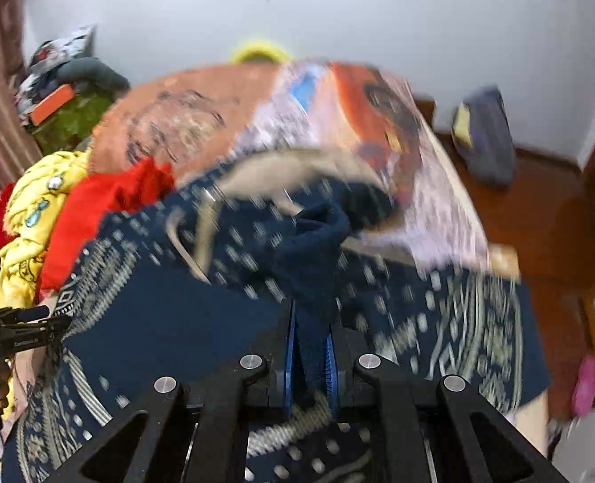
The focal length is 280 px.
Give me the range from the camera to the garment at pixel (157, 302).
9.5 inches.
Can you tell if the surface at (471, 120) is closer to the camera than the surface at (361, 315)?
No.
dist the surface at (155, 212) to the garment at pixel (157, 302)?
5.0 inches.
